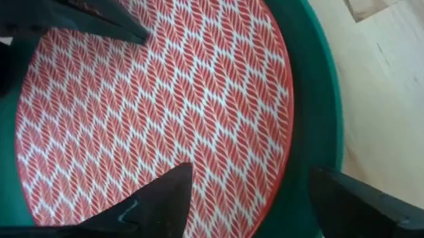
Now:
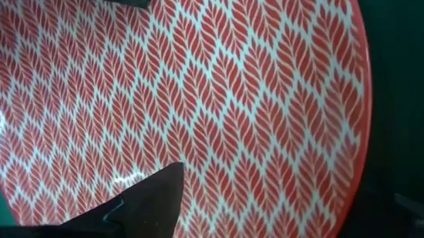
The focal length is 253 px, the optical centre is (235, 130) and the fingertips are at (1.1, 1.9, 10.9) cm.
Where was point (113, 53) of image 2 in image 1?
[122, 80]
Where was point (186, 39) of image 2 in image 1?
[174, 60]
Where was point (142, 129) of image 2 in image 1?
[144, 129]
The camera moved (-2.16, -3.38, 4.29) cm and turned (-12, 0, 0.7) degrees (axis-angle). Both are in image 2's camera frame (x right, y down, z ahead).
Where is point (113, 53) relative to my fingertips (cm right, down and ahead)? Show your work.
In image 1: (122, 80)
Lens distortion: small
Without the rotation = (122, 80) rotated by (12, 0, -0.7) degrees = (114, 23)
Parallax in y = 23 - 53 = -30 px
Pixels from centre = 23 - 130 = -107 px
Depth = (focal length * move down - pixels from centre * move ahead) / parallax = (253 * (-3.38) - (-107) * 4.29) / (-30) = (-855.14 - (-459.03)) / (-30) = -396.11 / (-30) = 13.2 cm
Right of the camera = (x - centre x) * depth / focal length = (113 - 235) * 13.2 / 253 = -6.4 cm
Down from the camera = (y - centre y) * depth / focal length = (53 - 130) * 13.2 / 253 = -4.0 cm
From the fingertips = (right, down, depth) - fingertips = (-6.4, -4.0, 13.2) - (1.1, 1.9, 10.9) = (-7.5, -5.9, 2.3) cm
Between the fingers? no
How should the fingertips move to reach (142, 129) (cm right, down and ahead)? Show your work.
In image 1: (144, 129)
Lens distortion: small
Without the rotation = (144, 129) rotated by (12, 0, -0.7) degrees = (142, 76)
Parallax in y = 76 - 129 = -53 px
Pixels from centre = 76 - 130 = -54 px
Depth = (focal length * move down - pixels from centre * move ahead) / parallax = (253 * (-3.38) - (-54) * 4.29) / (-53) = (-855.14 - (-231.66)) / (-53) = -623.48 / (-53) = 11.8 cm
Right of the camera = (x - centre x) * depth / focal length = (142 - 235) * 11.8 / 253 = -4.3 cm
Down from the camera = (y - centre y) * depth / focal length = (129 - 130) * 11.8 / 253 = 0.0 cm
From the fingertips = (right, down, depth) - fingertips = (-4.3, 0.0, 11.8) - (1.1, 1.9, 10.9) = (-5.4, -1.9, 0.9) cm
Between the fingers? no
